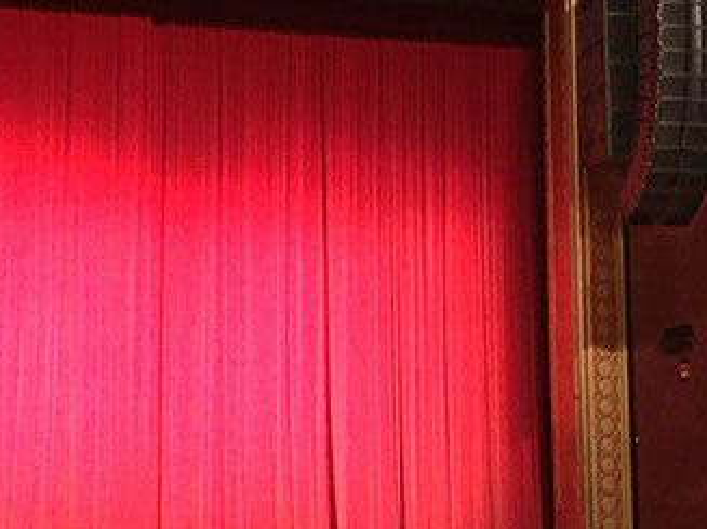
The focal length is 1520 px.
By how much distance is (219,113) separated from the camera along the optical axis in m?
14.5

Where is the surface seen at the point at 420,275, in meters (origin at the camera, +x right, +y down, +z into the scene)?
(0.64, 0.10, 14.76)

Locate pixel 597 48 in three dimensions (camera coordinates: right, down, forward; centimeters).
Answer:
(200, -178, 1276)

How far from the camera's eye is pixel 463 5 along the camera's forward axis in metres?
14.6

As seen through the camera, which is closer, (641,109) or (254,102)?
(641,109)

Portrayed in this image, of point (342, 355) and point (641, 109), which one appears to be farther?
point (342, 355)

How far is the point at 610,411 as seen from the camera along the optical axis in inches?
528

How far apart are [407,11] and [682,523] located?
5499 millimetres

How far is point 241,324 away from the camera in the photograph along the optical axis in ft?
46.6

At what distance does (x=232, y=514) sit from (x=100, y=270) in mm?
2551

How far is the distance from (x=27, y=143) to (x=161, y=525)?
12.2ft

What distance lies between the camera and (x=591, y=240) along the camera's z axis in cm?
1356

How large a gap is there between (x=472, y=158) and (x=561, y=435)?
294cm

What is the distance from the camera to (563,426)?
13.8 m

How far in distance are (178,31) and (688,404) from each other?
580cm

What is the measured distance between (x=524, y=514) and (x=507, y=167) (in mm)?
3378

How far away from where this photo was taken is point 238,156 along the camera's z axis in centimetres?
1451

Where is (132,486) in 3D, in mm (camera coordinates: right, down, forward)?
(-1991, 2012, 13573)

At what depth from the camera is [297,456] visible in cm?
1416

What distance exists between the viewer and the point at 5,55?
1381 centimetres
